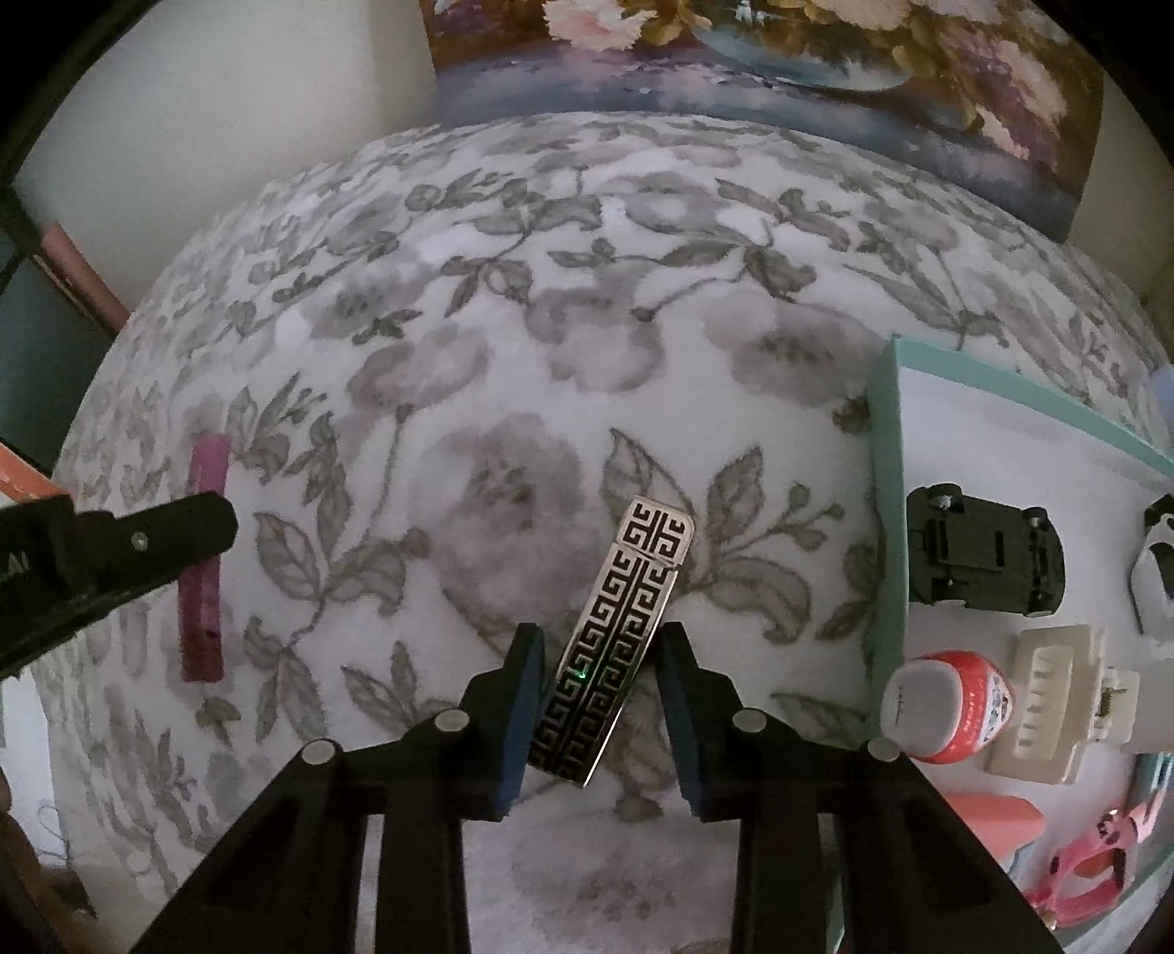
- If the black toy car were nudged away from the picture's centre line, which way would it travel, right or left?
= right
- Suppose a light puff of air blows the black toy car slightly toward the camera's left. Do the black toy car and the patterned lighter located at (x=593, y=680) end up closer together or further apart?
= closer together
